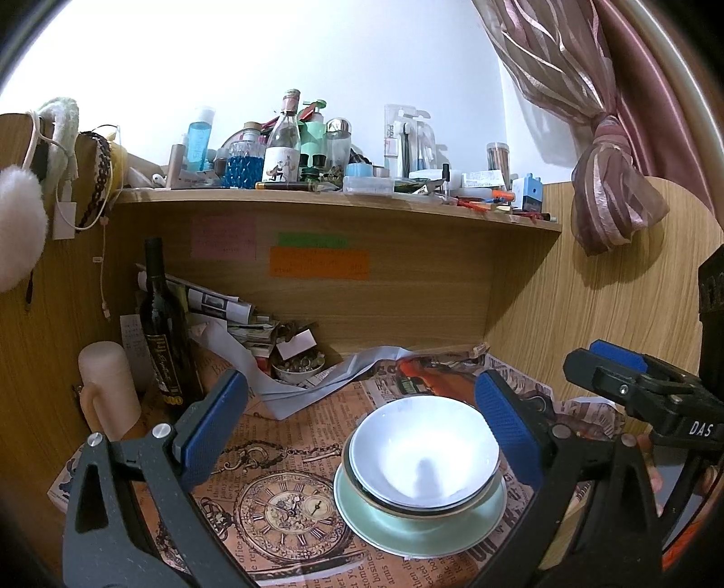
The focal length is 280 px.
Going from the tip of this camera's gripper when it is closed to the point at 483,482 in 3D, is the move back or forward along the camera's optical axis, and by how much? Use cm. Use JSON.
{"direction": "forward", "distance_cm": 5.6}

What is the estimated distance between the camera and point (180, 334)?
0.350m

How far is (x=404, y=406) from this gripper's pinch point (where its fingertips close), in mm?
175

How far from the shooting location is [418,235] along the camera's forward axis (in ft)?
2.071

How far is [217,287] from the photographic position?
56.7 centimetres

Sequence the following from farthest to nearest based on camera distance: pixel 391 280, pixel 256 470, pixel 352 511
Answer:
pixel 391 280 → pixel 256 470 → pixel 352 511

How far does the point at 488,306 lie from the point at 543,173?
0.384 metres

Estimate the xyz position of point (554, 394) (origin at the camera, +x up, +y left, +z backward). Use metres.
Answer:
(-0.210, -0.395, -0.442)

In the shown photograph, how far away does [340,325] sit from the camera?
641mm

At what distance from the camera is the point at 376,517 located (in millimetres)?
224

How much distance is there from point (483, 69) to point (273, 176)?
71.3cm

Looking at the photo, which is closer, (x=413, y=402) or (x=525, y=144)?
(x=413, y=402)

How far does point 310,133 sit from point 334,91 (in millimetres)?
184

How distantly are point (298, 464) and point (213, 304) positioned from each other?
30.0 centimetres

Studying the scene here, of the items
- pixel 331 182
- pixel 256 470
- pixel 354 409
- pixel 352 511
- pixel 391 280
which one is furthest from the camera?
pixel 391 280

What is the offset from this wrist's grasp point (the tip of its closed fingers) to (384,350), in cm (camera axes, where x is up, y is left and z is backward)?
(-10.6, -5.7, -53.0)

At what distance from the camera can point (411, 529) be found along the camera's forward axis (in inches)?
8.01

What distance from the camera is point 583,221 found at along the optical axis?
308 millimetres

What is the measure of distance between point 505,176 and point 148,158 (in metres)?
0.850

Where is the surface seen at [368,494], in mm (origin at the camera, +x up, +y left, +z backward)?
(-162, -6, -180)

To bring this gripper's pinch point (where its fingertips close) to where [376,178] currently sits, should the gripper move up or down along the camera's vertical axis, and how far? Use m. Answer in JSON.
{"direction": "up", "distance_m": 0.182}

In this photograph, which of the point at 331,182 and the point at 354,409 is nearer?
the point at 331,182

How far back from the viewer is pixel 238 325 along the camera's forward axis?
1.549 ft

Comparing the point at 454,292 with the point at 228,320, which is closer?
the point at 228,320

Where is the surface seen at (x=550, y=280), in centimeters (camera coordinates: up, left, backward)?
(2.5, -39.2, -47.9)

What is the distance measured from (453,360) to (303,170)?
55.9 cm

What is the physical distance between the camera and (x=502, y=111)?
0.594 m
